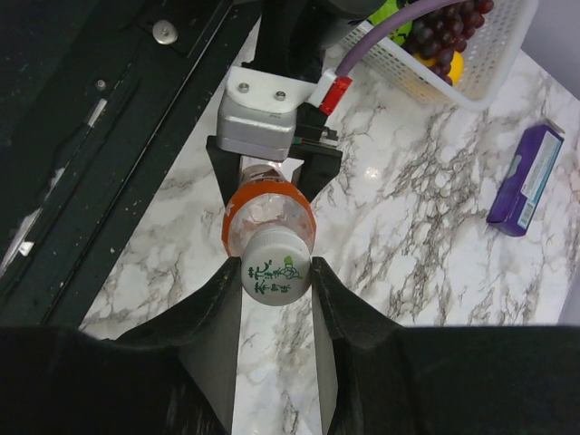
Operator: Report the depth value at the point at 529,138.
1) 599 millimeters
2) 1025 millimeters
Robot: 1
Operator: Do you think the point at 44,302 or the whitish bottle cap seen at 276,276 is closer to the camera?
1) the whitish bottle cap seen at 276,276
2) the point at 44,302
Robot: 1
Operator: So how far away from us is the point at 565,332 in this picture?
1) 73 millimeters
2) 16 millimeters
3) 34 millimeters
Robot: 3
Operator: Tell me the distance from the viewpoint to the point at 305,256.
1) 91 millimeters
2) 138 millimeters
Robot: 2
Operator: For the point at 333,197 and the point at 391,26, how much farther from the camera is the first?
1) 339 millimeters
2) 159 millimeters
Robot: 1
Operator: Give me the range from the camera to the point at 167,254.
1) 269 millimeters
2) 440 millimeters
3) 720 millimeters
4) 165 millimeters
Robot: 2
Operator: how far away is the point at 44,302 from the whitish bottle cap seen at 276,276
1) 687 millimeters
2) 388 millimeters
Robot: 2
